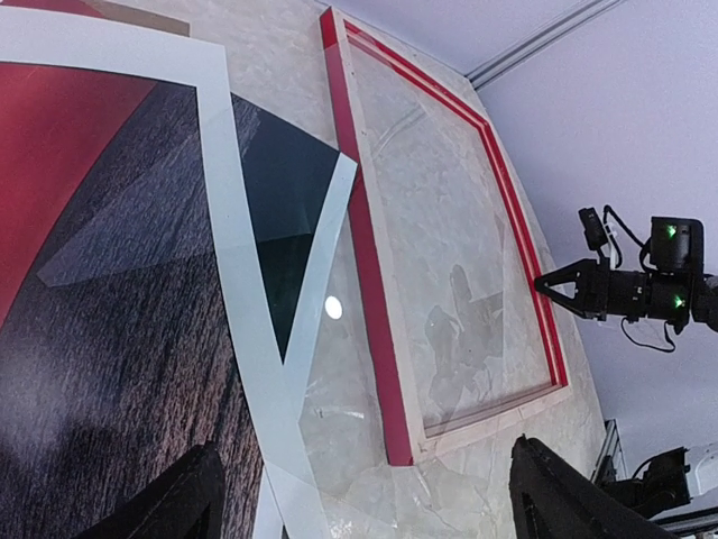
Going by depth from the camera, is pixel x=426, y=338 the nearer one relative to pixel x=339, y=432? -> No
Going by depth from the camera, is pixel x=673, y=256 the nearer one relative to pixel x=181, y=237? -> No
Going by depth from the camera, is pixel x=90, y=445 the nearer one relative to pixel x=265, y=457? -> Yes
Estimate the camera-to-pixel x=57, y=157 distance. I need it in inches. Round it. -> 6
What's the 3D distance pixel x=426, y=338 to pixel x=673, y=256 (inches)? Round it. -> 13
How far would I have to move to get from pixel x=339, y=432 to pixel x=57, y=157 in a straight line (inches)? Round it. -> 8
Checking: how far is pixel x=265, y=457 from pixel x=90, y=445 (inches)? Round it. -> 3
